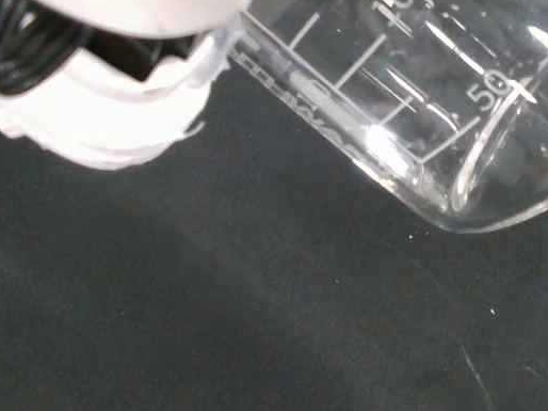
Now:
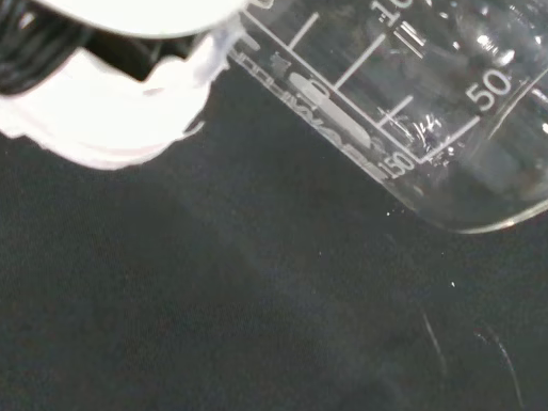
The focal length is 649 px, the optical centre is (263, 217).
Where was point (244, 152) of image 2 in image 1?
[247, 176]
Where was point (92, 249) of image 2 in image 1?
[84, 285]
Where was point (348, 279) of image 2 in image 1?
[370, 308]
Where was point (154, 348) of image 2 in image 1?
[154, 391]
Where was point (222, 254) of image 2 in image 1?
[227, 286]
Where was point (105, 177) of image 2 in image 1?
[97, 209]
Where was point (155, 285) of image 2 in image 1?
[154, 322]
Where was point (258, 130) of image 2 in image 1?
[261, 154]
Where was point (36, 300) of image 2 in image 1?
[25, 342]
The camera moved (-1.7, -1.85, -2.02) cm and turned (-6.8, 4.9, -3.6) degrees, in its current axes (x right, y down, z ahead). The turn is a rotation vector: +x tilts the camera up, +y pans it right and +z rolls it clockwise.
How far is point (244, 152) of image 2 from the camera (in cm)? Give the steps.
Match in image 1: (247, 176)
Lens distortion: small
With the camera's turn undone = (247, 176) rotated by (6.8, -4.9, 3.6) degrees = (196, 95)
Disparity in y = 95 - 152 = -57 px
Pixels from centre = 95 - 217 = -122 px
Depth = (focal length × move down - pixels from centre × move ahead) / disparity = (649 × (-1.85) - (-122) × (-2.02)) / (-57) = (-1200.65 - 246.44) / (-57) = -1447.09 / (-57) = 25.4 cm
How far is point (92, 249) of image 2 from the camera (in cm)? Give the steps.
Match in image 1: (84, 285)
Lens distortion: small
With the camera's turn undone = (84, 285) rotated by (6.8, -4.9, 3.6) degrees = (22, 195)
Disparity in x = 22 - 92 = -70 px
Pixels from centre = 22 - 263 = -241 px
Depth = (focal length × move right - pixels from centre × move ahead) / disparity = (649 × (-1.7) - (-241) × (-2.02)) / (-70) = (-1103.3 - 486.82) / (-70) = -1590.12 / (-70) = 22.7 cm
